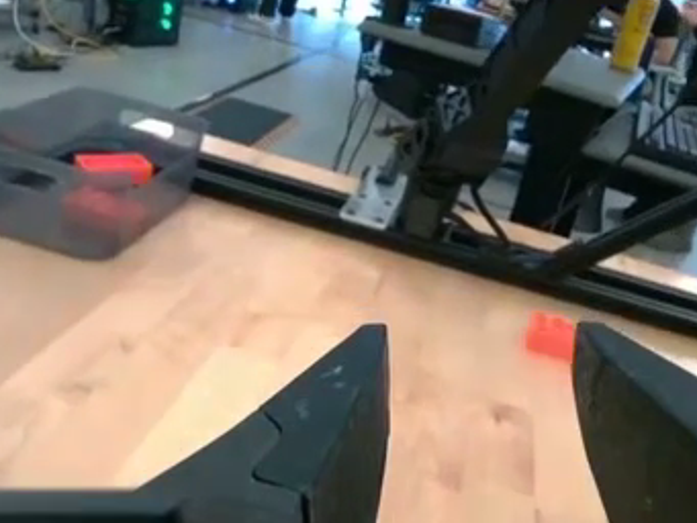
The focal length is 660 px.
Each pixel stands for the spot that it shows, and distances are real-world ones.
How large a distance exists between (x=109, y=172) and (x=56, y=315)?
0.119m

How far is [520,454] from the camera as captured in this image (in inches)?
17.54

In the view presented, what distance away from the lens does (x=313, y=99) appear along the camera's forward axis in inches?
169.68

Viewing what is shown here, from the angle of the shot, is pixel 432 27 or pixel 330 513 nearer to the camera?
pixel 330 513

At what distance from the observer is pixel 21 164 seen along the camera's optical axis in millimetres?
527

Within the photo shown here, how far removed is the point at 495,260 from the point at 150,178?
0.340 m

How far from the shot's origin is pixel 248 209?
70.3 centimetres

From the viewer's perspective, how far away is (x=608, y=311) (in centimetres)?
66.4

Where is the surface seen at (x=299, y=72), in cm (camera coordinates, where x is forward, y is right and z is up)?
(477.4, -34.2, 135.6)

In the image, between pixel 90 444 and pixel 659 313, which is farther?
pixel 659 313

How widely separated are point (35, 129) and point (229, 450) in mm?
637

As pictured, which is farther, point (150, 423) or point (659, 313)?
point (659, 313)

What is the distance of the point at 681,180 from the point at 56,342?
0.926 meters

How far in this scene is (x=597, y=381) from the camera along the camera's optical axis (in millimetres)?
88

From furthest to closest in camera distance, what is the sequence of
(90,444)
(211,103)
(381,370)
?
(211,103) → (90,444) → (381,370)

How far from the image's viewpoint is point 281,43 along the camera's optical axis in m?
5.156

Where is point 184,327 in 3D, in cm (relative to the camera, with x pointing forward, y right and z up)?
(50.2, -11.9, -4.9)

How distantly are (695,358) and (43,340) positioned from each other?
567mm

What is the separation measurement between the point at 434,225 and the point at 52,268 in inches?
13.95

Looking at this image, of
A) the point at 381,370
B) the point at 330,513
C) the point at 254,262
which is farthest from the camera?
the point at 254,262

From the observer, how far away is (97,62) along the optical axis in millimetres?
4057

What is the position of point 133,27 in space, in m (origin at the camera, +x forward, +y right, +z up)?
(4.740, -1.486, 1.636)

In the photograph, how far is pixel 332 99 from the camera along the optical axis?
4.436 m
